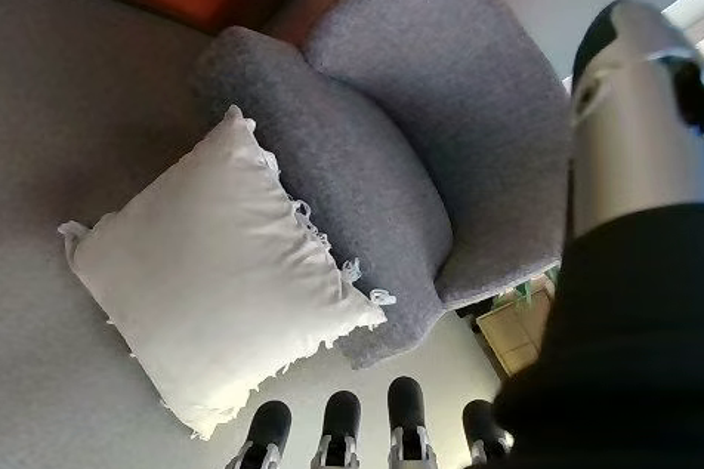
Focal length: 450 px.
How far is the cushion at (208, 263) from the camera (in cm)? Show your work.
True size ≈ 36.2 cm
Edges: (153, 184), (282, 368)
Size in pixels = √((282 - 153)² + (368 - 184)²) = 225 px
Depth = focal length · true size / size in pixels = 450 · 36.2 / 225 = 72.4 cm
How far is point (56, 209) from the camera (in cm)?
81.2
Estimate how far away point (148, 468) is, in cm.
73.6
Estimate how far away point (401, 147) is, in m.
1.160
